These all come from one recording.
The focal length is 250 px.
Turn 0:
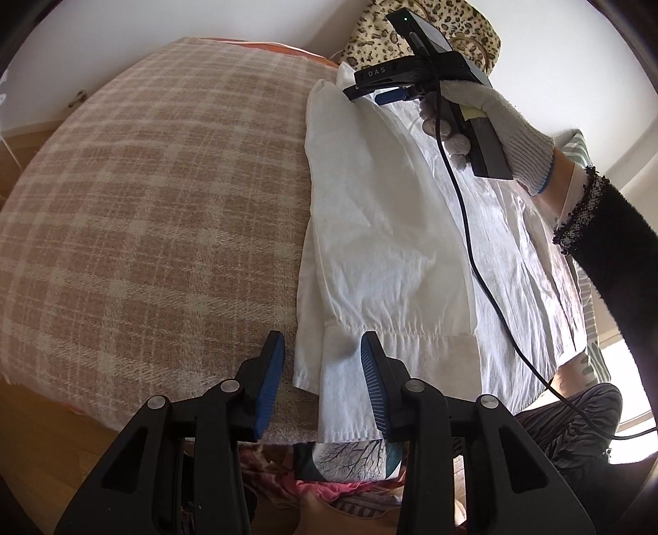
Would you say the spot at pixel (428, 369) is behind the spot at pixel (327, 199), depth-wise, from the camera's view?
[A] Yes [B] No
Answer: B
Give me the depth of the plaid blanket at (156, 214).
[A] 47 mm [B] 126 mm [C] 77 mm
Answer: B
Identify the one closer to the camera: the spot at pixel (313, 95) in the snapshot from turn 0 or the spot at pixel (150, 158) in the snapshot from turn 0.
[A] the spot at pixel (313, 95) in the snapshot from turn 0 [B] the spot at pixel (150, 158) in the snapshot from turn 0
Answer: B
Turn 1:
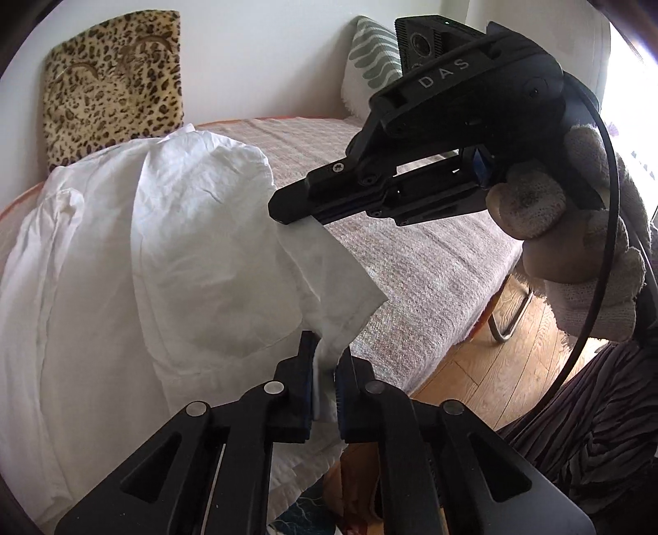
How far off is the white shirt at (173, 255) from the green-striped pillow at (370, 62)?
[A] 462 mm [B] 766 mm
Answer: B
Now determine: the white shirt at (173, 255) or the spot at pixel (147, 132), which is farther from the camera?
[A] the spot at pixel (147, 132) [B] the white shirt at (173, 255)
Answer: A
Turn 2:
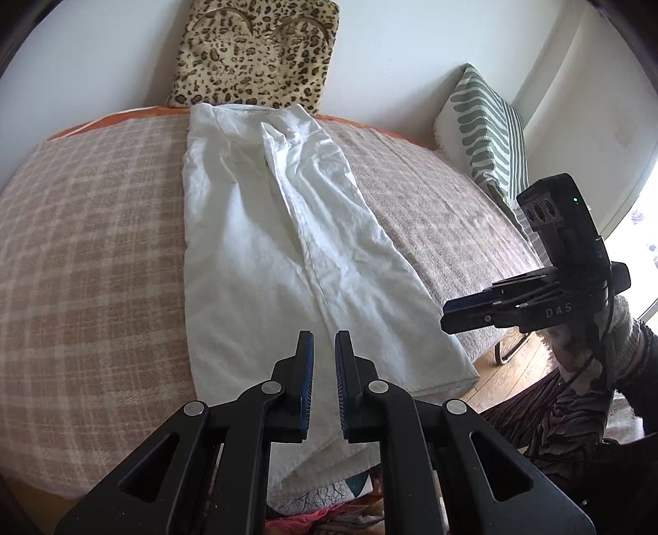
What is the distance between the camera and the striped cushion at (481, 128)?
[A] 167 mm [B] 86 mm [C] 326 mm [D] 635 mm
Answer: D
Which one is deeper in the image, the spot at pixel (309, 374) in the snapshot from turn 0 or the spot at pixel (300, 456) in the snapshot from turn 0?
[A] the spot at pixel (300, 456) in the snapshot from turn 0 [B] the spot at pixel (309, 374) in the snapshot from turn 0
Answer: A
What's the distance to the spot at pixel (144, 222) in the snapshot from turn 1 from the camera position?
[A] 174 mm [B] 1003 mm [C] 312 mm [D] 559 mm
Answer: A
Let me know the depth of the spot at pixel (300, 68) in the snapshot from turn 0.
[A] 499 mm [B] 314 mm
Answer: B
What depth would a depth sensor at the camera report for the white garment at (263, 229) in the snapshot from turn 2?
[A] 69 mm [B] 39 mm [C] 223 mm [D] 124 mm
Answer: C
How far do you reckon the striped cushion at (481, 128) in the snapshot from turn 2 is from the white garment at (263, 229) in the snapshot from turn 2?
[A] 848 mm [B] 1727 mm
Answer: A
